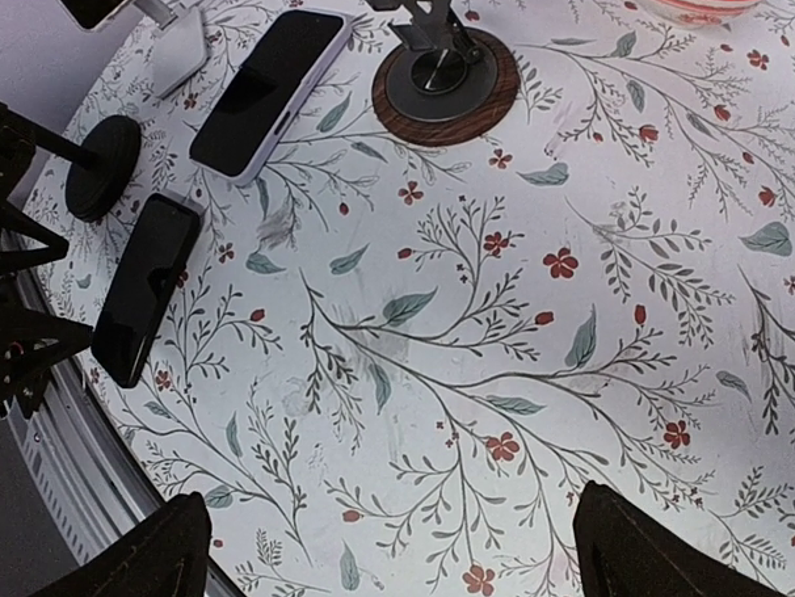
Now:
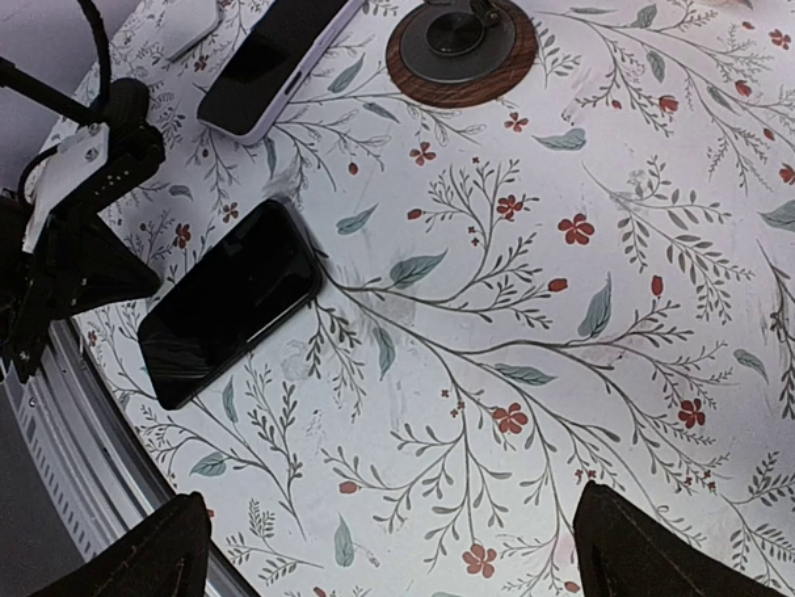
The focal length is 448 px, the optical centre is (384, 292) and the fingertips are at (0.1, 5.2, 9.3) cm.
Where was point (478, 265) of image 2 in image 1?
[467, 302]
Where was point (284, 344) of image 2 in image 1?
[283, 381]
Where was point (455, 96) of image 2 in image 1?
[441, 135]
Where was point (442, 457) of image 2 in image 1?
[439, 485]
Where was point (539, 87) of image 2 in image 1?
[522, 122]
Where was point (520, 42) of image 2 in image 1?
[502, 78]
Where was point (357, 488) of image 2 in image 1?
[360, 517]
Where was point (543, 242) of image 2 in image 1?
[529, 277]
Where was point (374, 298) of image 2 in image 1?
[369, 336]
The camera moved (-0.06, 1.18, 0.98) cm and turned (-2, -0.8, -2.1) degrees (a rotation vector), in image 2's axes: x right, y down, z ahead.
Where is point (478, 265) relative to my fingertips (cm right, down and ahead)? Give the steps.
In image 1: (467, 302)
Lens distortion: small
With the camera's turn undone = (467, 302) rotated by (2, 0.8, 2.1) degrees = (473, 290)
Parallax in y = 290 - 265 = 25 px
Pixels from centre = 290 - 292 = -2 px
Depth = (focal length × move down - pixels from centre × move ahead) / parallax = (448 × 1.18 - (-2) × 0.98) / 25 = (528.64 - (-1.96)) / 25 = 530.6 / 25 = 21.2 cm
Right of the camera = (x - centre x) × depth / focal length = (478 - 384) × 21.2 / 448 = 4.4 cm
Down from the camera = (y - centre y) × depth / focal length = (265 - 292) × 21.2 / 448 = -1.3 cm
From the fingertips = (right, down, depth) - fingertips = (4.4, -1.3, 21.2) - (0.1, 5.2, 9.3) = (4.3, -6.5, 11.9) cm
Would closing now pinch that exact spot? no
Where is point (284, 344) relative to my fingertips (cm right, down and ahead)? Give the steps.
In image 1: (283, 381)
Lens distortion: too large to triangulate
Depth by eye ≈ 24.8 cm
Right of the camera ≈ -5.7 cm
Down from the camera ≈ 2.9 cm
From the fingertips = (right, down, depth) - fingertips = (-5.7, 2.9, 24.8) - (0.1, 5.2, 9.3) = (-5.8, -2.3, 15.5) cm
Would closing now pinch that exact spot? no
